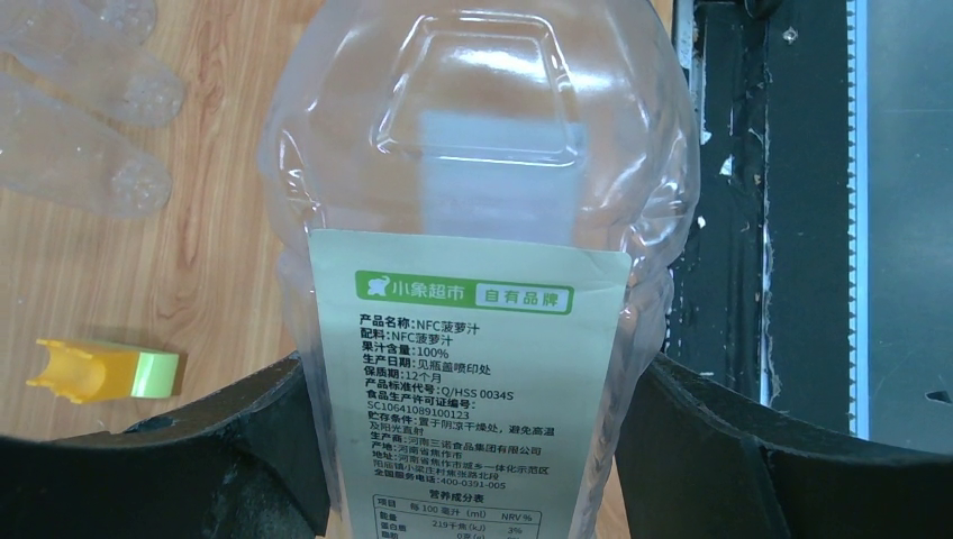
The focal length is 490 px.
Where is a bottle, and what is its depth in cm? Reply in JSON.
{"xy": [71, 163], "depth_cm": 30.7}
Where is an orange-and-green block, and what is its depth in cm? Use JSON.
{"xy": [97, 371], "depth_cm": 31.6}
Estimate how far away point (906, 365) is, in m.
0.311
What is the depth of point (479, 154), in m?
0.073
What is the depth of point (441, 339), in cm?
8.2
